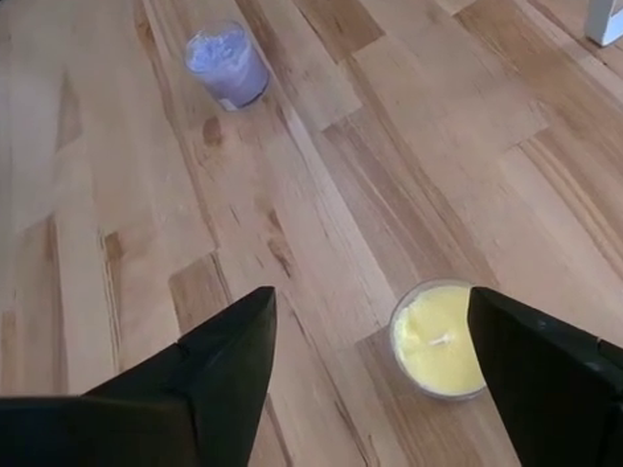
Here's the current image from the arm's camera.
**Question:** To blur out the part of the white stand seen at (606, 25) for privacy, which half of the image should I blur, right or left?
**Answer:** Right

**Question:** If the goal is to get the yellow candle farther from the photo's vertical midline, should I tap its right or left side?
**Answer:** Left

